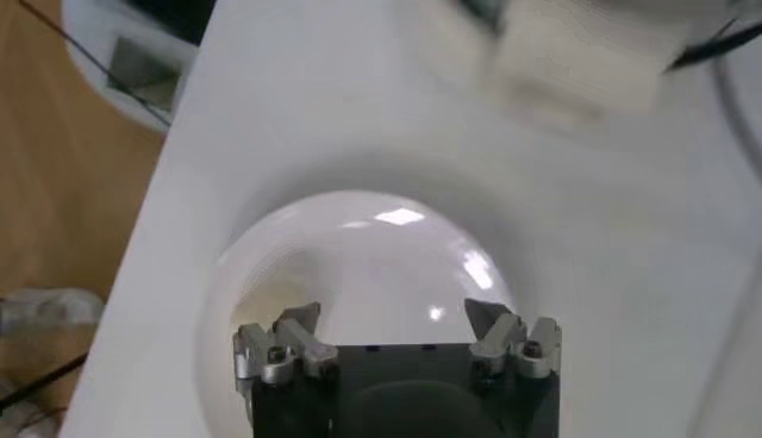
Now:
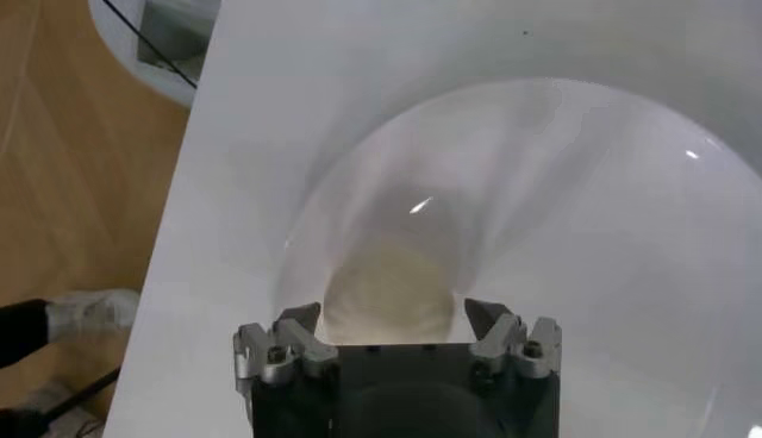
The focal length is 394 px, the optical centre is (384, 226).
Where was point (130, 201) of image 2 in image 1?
[89, 207]
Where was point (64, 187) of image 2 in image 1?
[23, 190]
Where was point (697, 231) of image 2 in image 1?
[461, 285]
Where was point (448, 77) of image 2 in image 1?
[319, 178]
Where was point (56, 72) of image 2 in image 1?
[20, 80]
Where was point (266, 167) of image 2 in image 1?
[197, 227]
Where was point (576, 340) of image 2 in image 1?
hidden
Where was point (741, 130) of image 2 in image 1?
[494, 224]
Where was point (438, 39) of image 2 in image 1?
[314, 153]
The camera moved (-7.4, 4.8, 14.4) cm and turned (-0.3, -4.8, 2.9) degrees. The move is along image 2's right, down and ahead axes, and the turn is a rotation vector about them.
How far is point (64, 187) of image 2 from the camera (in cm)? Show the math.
Match in image 1: (23, 190)
Lens distortion: small
Corrected for the turn = (23, 190) rotated by (0.3, 4.8, -2.9) degrees = (78, 207)
Shift in y = 207 - 187 = 20 px
Pixels from centre = 207 - 226 = -19 px
Depth = (focal length × move down - pixels from centre × move ahead) / shift = (394 × 4.8 - (-19) × 14.4) / 20 = (1891.2 - (-273.6)) / 20 = 2164.8 / 20 = 108.2 cm
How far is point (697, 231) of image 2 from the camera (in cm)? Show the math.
Match in image 1: (461, 285)
Lens distortion: small
Corrected for the turn = (461, 285) rotated by (0.3, 4.8, -2.9) degrees = (499, 279)
Shift in x = 499 - 697 = -198 px
Pixels from centre = 499 - 384 = 115 px
Depth = (focal length × move right - pixels from centre × move ahead) / shift = (394 × (-7.4) - 115 × 14.4) / (-198) = (-2915.6 - 1656) / (-198) = -4571.6 / (-198) = 23.1 cm
